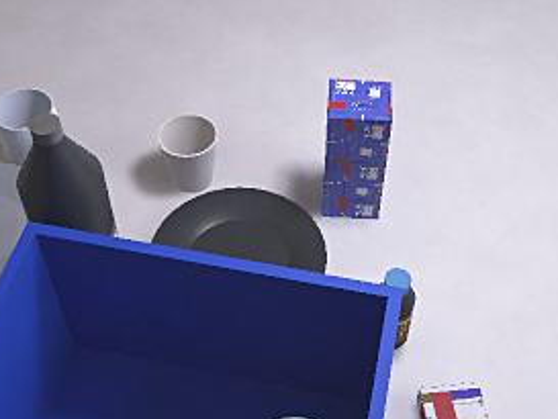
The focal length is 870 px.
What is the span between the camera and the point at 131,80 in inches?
52.64

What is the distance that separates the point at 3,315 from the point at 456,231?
59.5 cm

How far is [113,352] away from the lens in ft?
3.386

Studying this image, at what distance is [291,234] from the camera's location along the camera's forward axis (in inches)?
44.81

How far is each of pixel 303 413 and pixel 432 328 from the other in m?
0.195

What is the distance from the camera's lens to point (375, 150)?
1.060 meters

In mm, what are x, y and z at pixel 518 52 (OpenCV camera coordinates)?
(382, -251, 1381)

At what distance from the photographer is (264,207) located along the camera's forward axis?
1.164 metres

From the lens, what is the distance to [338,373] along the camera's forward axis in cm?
95.5

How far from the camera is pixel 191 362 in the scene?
1.010 m

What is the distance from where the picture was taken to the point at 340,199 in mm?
1136

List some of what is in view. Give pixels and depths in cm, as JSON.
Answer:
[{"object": "cup", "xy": [189, 142], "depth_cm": 119.8}]

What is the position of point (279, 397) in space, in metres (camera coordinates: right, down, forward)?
(0.000, 0.214, 0.997)
